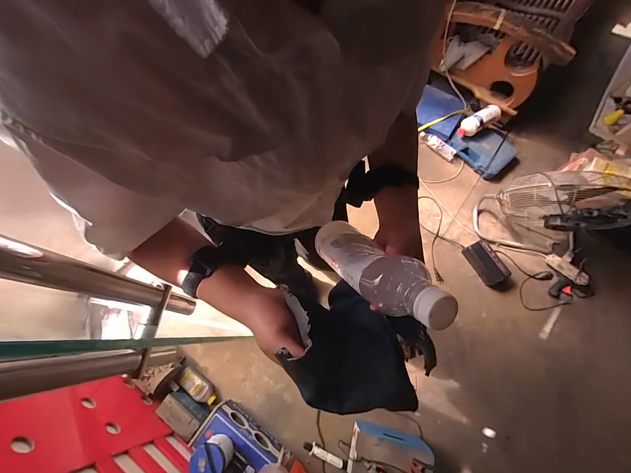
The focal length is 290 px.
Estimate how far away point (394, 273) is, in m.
0.28
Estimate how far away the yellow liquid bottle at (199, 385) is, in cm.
130.1
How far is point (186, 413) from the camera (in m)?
1.17
